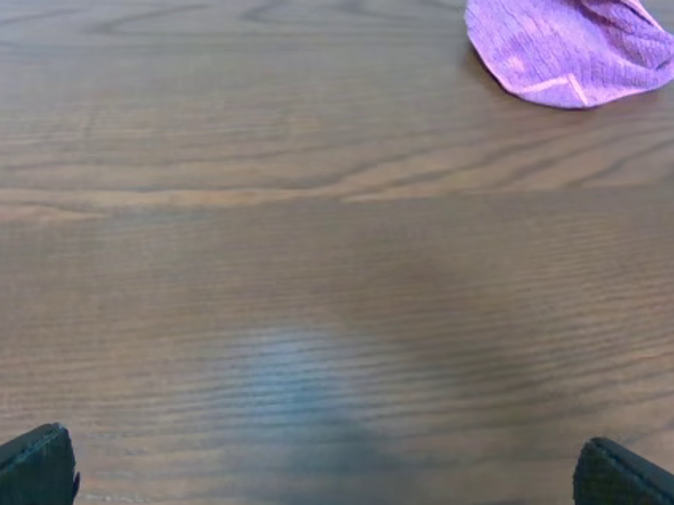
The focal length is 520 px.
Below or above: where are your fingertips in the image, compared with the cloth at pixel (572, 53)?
Below
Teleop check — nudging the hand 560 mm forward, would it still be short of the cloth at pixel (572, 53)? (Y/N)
N
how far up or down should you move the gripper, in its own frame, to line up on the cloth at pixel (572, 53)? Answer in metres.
Up 0.069 m
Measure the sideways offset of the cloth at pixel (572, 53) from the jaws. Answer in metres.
Right 0.181 m
